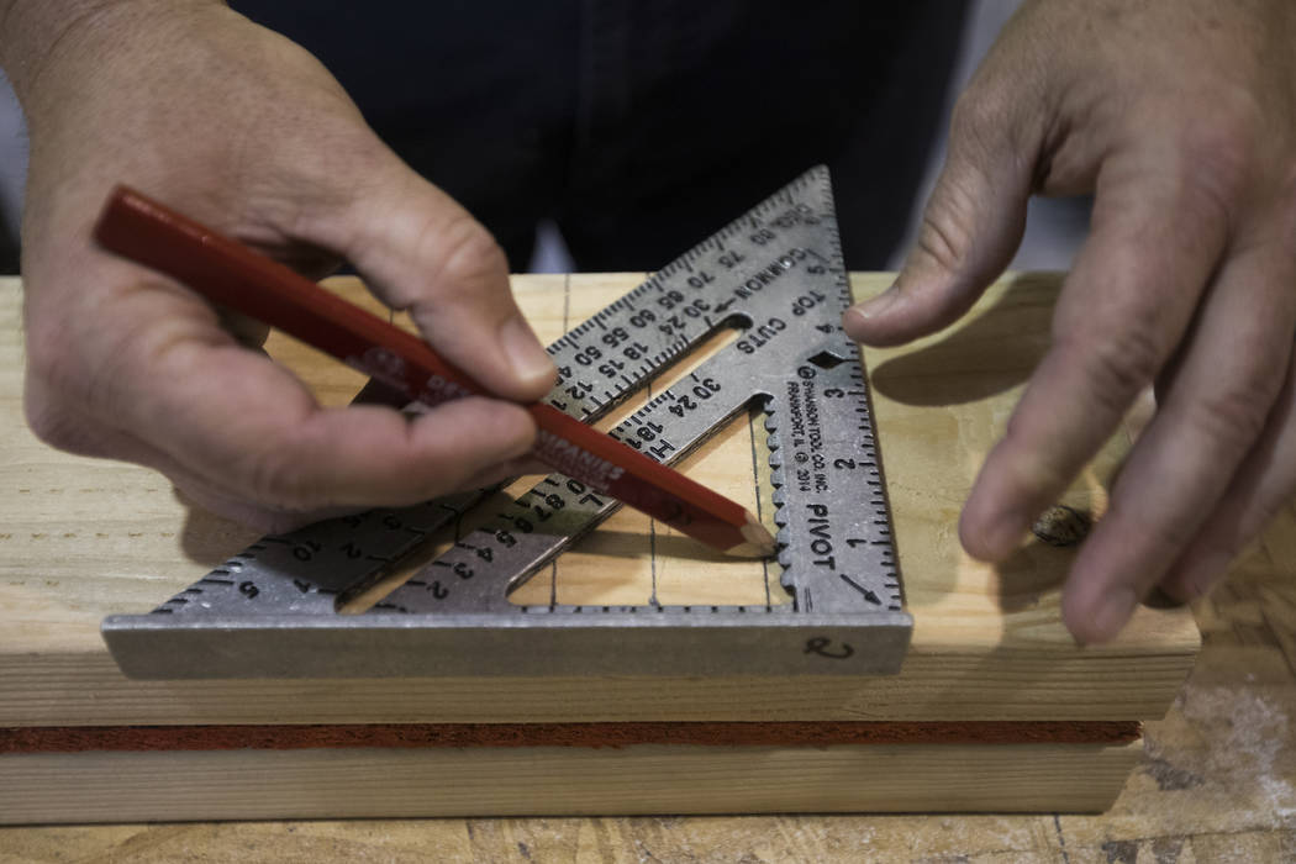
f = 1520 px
[INFO] the red carpenter pencil near [411, 363] to the metal speed square near [548, 517] dist: 5.8 cm
